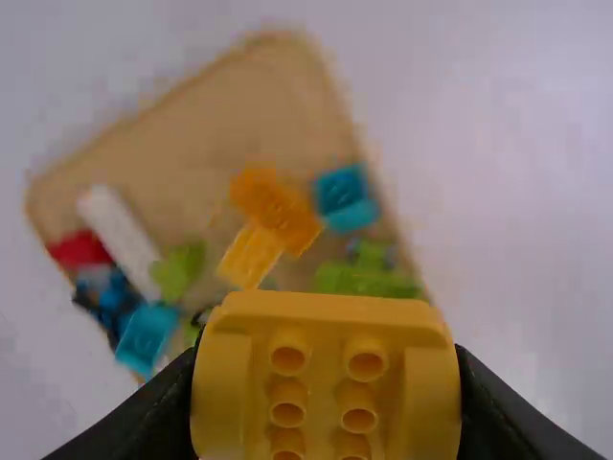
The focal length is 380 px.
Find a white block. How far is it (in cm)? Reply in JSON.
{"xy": [101, 206], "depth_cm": 27.8}
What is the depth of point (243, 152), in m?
0.260
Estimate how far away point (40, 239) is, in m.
0.317
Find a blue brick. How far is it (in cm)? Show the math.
Pixel: (346, 205)
Opposite edges: (331, 171), (357, 229)
Size in the image = sqrt((357 - 331)^2 + (229 - 171)^2) = 64 px
True size ≈ 4.2 cm
Depth = focal length * true size / size in the image = 380 * 4.2 / 64 = 24.9 cm
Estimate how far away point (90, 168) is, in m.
0.285
